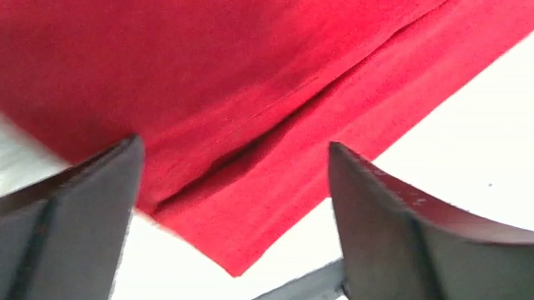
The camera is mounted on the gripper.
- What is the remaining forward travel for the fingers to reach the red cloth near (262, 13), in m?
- around 0.04 m
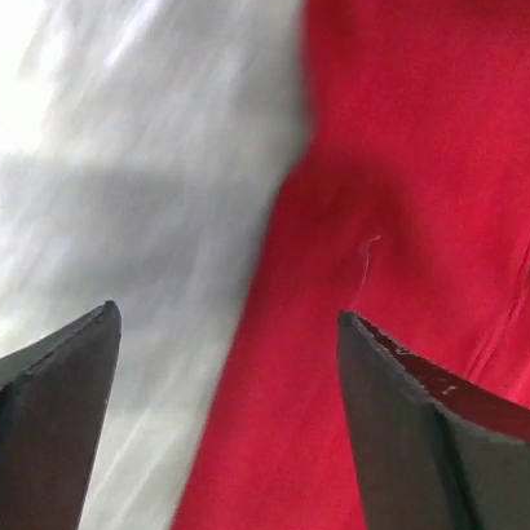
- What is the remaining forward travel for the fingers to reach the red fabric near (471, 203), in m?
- around 0.05 m
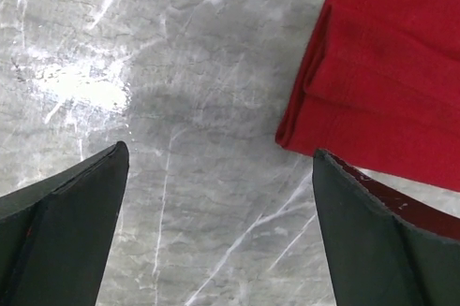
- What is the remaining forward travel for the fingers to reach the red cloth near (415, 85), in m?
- around 0.05 m
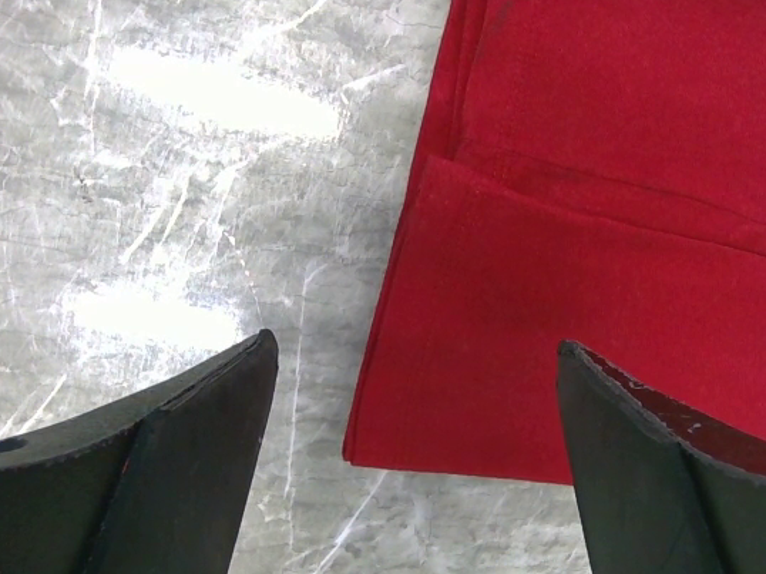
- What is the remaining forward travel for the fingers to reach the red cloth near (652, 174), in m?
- around 0.11 m
